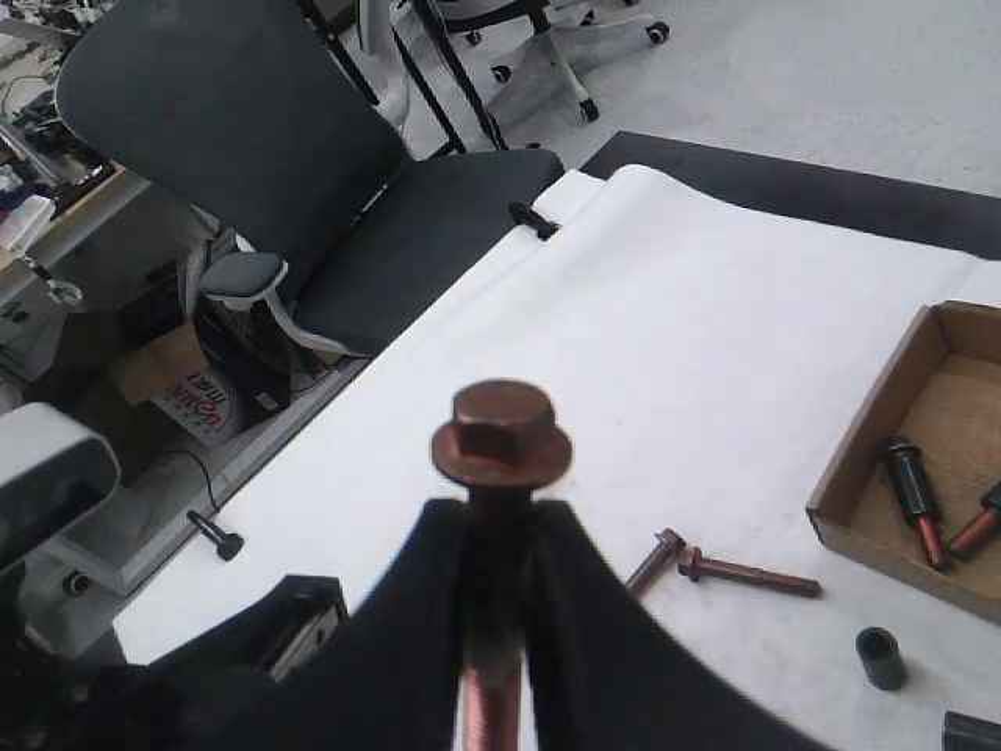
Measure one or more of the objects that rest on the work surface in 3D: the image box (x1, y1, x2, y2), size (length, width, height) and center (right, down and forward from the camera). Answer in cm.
black plastic part: [856, 627, 907, 692], [1.7, 1.7, 3.7], [17.8, 13.4, 36.7] cm

